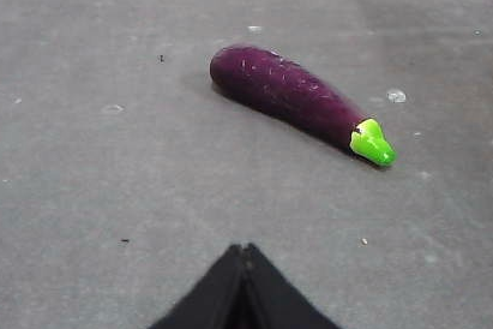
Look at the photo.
Measured left/right from the fingertips, the eggplant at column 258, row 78 sits 0.5 inches right.
The axial distance from the jaws to the eggplant is 11.6 inches.
